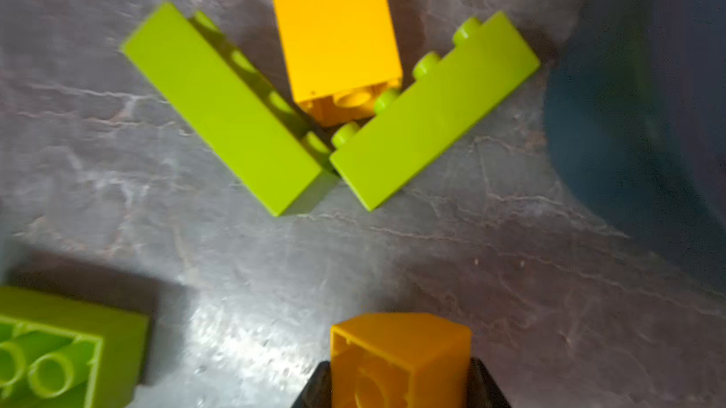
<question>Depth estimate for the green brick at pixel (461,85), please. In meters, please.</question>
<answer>It's 0.084 m away.</answer>
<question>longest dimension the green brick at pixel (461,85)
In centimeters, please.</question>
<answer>Somewhere around 6.2 cm.</answer>
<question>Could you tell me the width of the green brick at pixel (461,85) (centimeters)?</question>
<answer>1.9 cm</answer>
